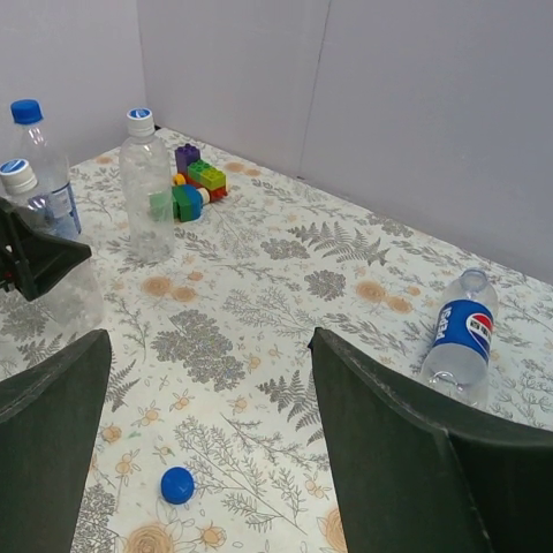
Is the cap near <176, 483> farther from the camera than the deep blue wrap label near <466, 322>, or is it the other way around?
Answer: The deep blue wrap label
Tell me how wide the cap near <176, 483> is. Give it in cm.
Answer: 3cm
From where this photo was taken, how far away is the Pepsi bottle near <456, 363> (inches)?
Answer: 18in
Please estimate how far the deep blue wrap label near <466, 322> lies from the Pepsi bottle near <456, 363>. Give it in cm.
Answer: 6cm
